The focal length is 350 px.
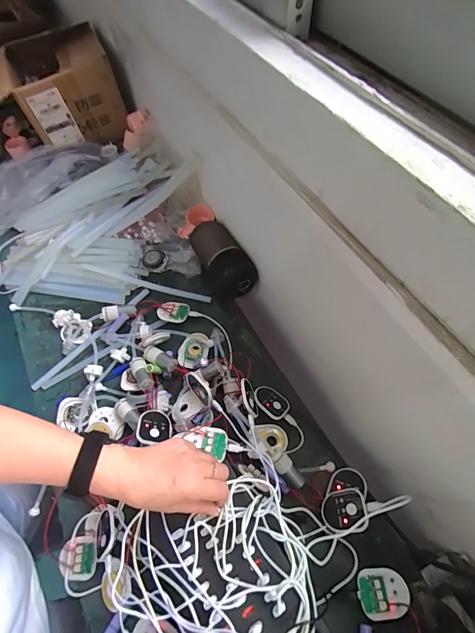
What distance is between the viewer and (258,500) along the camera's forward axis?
41.5cm

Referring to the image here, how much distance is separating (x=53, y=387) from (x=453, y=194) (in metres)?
0.652

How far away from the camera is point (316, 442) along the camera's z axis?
21.08 inches

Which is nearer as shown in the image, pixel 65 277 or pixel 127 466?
pixel 127 466

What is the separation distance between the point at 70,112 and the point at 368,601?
1186 millimetres

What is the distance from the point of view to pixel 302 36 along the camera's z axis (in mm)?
404

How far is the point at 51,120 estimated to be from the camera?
36.48 inches

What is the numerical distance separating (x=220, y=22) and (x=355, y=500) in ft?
2.033

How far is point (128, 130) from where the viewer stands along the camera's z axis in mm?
932

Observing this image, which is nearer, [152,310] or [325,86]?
[325,86]

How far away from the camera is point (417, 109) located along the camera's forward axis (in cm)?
33.3

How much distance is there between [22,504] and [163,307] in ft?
1.388

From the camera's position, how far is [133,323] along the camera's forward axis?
656 millimetres

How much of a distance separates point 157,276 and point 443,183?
1.888 feet

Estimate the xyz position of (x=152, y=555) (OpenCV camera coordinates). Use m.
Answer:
(-0.101, 0.285, 0.417)

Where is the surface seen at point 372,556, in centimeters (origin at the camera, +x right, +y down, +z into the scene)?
(17.5, 31.1, 45.2)

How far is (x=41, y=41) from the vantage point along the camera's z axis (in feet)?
3.310

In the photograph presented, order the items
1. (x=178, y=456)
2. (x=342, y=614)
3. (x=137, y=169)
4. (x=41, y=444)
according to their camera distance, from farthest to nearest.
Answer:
(x=137, y=169) → (x=342, y=614) → (x=178, y=456) → (x=41, y=444)

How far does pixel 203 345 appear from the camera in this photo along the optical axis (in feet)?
2.046

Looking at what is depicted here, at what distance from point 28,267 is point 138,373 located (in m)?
0.379

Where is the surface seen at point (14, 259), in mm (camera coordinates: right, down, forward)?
(-480, -123, 754)

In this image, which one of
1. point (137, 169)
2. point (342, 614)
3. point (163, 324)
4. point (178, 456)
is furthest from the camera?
point (137, 169)

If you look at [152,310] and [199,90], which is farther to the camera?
[152,310]
